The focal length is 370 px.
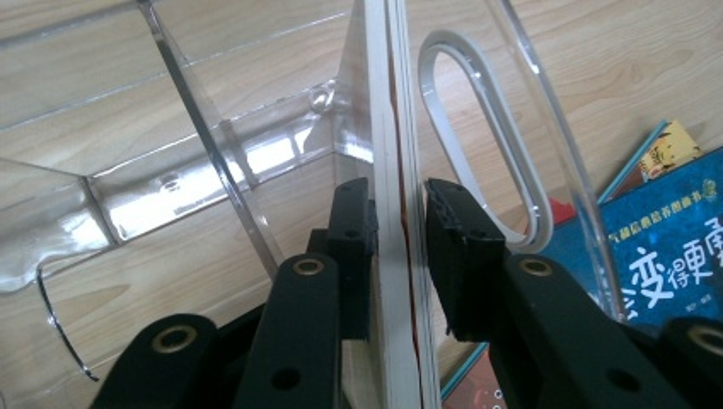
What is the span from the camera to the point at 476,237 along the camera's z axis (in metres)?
0.078

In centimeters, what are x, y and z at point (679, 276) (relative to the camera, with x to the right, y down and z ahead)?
(21.8, 5.0, 25.2)

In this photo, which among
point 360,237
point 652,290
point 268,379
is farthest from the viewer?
point 652,290

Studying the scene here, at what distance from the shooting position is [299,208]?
229 millimetres

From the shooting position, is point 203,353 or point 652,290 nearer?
point 203,353

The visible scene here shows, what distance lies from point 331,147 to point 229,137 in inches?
2.44

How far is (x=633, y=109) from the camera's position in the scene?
28.2cm

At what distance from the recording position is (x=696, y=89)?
0.295 meters

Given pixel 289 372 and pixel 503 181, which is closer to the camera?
pixel 289 372

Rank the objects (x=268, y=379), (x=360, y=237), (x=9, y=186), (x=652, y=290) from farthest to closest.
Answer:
(x=652, y=290) → (x=9, y=186) → (x=360, y=237) → (x=268, y=379)

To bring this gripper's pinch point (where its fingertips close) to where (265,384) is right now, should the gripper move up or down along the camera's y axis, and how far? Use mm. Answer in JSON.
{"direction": "down", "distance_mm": 21}

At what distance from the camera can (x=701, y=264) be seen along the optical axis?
256 millimetres

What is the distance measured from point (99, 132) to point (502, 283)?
0.228 m

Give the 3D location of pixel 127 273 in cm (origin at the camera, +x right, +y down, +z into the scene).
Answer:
(-13.3, 3.9, 20.8)

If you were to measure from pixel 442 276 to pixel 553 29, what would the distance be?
26.2 cm

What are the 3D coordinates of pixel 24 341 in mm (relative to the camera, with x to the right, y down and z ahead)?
(-180, 73, 197)

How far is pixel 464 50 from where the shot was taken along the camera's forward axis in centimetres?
10.9

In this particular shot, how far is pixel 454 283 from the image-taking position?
0.267ft

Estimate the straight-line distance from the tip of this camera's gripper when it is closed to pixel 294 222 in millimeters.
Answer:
127

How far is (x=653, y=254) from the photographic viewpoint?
0.248 metres

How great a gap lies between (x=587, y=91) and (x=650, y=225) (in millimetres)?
106

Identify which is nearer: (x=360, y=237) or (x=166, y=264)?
(x=360, y=237)

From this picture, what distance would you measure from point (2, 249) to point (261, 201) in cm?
13.6

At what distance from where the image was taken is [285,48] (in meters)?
0.230

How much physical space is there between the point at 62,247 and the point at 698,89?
1.509 feet

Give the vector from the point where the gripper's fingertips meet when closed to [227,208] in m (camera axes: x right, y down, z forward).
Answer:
(-0.089, 0.001, 0.108)

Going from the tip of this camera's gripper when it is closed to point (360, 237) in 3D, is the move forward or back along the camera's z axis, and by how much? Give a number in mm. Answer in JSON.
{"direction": "back", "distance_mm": 30}
